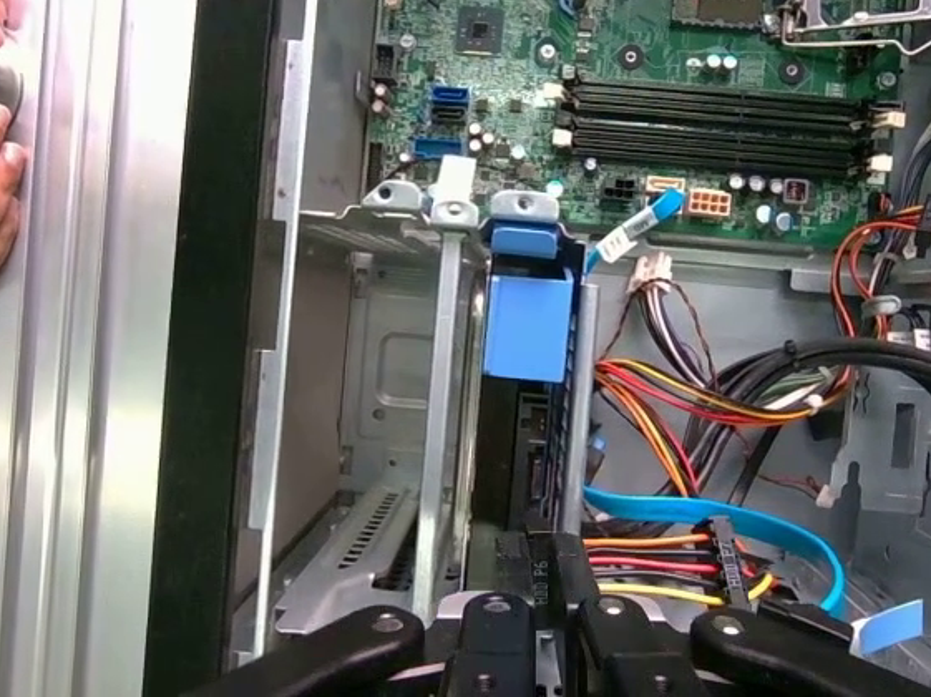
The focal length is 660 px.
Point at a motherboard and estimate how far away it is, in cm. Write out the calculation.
Location: (589, 48)
Opposite edges: (374, 63), (900, 75)
Span in the image = sqrt((900 - 374)^2 + (75 - 63)^2) = 526 px
Physical span ≈ 24.3 cm
Depth = focal length * physical span / span in the image = 660 * 24.3 / 526 = 30.5 cm
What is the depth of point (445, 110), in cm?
30.2
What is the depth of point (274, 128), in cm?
15.8
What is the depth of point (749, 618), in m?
0.107
